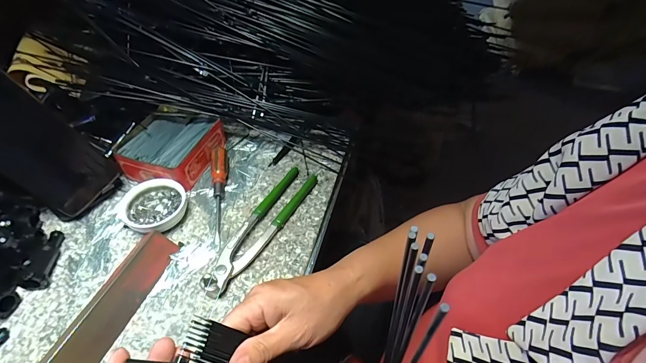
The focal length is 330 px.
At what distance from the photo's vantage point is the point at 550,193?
0.238 meters

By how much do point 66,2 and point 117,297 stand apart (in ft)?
1.381

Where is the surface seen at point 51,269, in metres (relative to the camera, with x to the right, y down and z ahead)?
(-0.298, 0.097, 0.361)

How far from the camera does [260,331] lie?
26.7cm

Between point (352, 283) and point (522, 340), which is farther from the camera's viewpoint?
point (352, 283)

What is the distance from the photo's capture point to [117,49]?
482 mm

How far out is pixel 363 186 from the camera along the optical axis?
0.909 m

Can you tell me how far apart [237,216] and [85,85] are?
0.284 metres

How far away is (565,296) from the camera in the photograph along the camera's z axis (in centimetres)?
20.2

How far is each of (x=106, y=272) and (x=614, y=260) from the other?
44.3cm

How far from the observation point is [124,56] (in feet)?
1.582

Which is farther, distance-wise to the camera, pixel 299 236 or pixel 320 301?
pixel 299 236

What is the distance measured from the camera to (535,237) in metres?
0.244

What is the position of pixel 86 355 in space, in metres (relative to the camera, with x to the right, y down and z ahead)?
(-0.212, 0.156, 0.295)

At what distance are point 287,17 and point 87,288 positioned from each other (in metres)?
0.436

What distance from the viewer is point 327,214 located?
436 millimetres

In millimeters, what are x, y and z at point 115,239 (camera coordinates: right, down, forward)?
(-246, 69, 389)

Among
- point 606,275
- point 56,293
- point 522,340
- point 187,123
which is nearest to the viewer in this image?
point 606,275

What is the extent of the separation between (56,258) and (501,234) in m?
0.463

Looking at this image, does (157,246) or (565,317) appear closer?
(565,317)

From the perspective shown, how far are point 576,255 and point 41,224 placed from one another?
53.9 centimetres

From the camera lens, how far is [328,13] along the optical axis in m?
0.511

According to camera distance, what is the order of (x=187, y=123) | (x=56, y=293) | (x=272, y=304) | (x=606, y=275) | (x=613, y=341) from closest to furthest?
(x=613, y=341) → (x=606, y=275) → (x=272, y=304) → (x=56, y=293) → (x=187, y=123)
